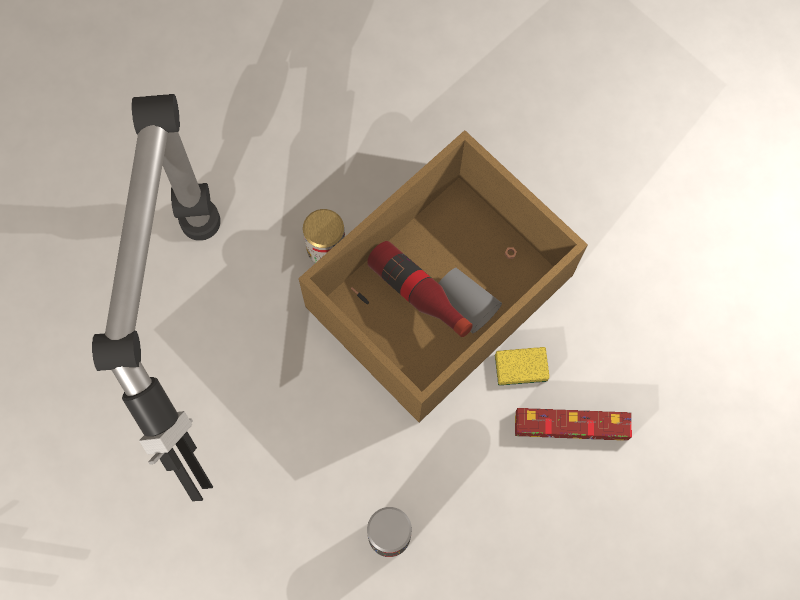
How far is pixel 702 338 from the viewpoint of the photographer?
2065 millimetres

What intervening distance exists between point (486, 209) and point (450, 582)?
69.0 centimetres

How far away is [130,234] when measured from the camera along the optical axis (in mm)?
1703

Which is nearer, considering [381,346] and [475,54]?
[381,346]

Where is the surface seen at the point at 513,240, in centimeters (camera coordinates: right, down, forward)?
(21.3, -11.2, 211.5)

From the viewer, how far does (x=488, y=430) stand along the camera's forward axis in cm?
201.1

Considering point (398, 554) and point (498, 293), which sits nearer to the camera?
point (398, 554)

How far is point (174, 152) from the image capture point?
1.799 metres

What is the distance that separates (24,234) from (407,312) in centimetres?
73.4

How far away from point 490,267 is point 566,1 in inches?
23.28

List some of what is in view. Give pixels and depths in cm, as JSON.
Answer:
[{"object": "cup", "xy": [469, 298], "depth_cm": 200.5}, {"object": "box", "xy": [573, 424], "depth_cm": 198.0}]

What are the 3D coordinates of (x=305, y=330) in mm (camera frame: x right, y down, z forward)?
(-173, 56, 2062)

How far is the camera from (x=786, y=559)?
76.78 inches

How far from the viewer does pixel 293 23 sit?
224.9cm

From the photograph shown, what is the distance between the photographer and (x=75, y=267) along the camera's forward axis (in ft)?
6.869

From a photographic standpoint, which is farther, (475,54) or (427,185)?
(475,54)

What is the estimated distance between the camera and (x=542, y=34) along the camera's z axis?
2.247 m

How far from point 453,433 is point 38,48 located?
3.659 ft
